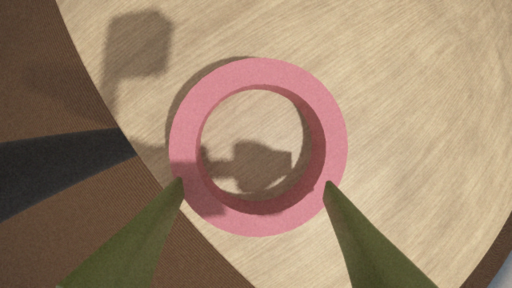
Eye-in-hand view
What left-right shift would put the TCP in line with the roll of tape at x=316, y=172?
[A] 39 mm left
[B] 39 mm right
B
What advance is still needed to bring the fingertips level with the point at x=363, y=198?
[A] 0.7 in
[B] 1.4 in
B
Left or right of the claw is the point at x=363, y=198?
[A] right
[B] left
A
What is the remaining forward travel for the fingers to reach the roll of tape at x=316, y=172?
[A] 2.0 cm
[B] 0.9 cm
A
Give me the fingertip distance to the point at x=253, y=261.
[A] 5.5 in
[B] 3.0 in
B
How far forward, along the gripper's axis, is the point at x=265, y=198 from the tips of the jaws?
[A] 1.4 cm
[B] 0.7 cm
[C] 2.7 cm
C
